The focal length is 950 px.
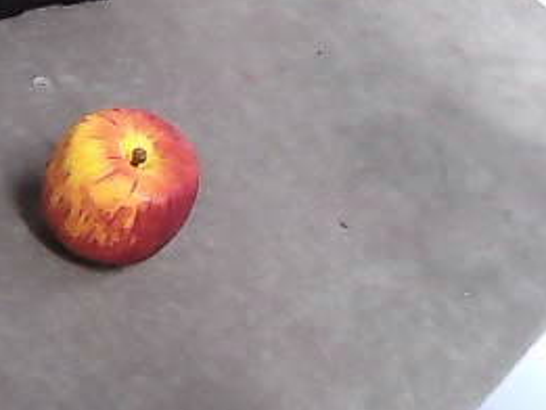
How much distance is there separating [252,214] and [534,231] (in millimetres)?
230

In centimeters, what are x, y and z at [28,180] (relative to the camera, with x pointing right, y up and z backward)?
(-12.5, 1.2, -47.7)

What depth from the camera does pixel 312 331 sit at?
498 mm

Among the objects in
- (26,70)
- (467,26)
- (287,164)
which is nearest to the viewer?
(26,70)

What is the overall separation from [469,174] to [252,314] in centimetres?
25.9

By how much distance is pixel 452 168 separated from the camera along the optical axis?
2.222 ft

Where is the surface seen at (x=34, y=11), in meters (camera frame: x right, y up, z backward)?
(-0.147, 0.119, -0.583)

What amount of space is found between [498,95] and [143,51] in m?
0.32

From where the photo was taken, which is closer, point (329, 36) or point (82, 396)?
point (82, 396)

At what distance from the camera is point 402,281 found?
1.849 ft

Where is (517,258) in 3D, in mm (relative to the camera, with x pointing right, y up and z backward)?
(159, -35, -637)

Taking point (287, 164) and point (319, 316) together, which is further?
point (287, 164)

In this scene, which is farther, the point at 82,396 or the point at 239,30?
the point at 239,30

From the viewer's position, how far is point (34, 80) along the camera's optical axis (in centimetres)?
53.7

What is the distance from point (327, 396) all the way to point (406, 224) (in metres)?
0.17

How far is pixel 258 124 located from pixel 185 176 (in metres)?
0.17

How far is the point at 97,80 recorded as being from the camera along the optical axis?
0.56 m

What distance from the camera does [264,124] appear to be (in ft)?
2.01

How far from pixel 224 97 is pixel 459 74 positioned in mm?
250

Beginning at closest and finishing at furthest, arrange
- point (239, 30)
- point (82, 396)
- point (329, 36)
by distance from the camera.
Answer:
1. point (82, 396)
2. point (239, 30)
3. point (329, 36)

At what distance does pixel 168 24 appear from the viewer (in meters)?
0.64

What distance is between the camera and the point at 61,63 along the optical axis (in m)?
0.56

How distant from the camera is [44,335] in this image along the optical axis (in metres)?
0.41
